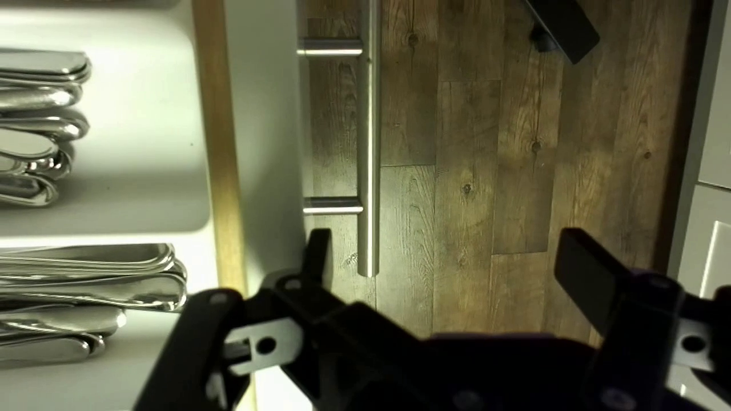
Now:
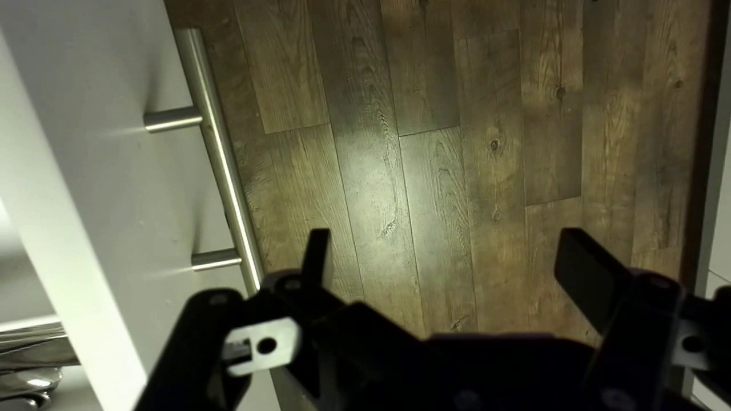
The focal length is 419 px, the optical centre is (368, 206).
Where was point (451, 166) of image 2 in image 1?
[422, 204]
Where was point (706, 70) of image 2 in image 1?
[673, 146]
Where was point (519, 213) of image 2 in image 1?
[485, 261]
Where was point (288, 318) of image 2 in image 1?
on the gripper
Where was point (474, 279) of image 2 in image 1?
[433, 323]
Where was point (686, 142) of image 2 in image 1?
[651, 212]
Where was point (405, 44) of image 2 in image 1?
[390, 78]
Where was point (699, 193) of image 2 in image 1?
[661, 264]
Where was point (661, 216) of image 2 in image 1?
hidden
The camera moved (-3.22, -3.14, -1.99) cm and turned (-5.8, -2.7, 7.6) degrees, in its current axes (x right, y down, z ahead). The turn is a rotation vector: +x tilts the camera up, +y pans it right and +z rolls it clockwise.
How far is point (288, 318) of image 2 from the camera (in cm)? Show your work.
Same point in image 1: it moves with the camera, so can't triangulate
Depth by eye ≈ 10.8 cm
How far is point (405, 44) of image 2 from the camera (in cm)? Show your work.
Same point in image 1: (390, 78)
Lens distortion: small
With the camera's turn undone = (390, 78) rotated by (5.8, 2.7, -7.6) degrees = (390, 26)
Parallax in y = 26 - 44 = -18 px
Pixels from centre = 26 - 206 = -180 px
Depth = (focal length × move down - pixels from centre × move ahead) / parallax = (419 × (-3.14) - (-180) × (-1.99)) / (-18) = (-1315.66 - 358.2) / (-18) = -1673.86 / (-18) = 93.0 cm
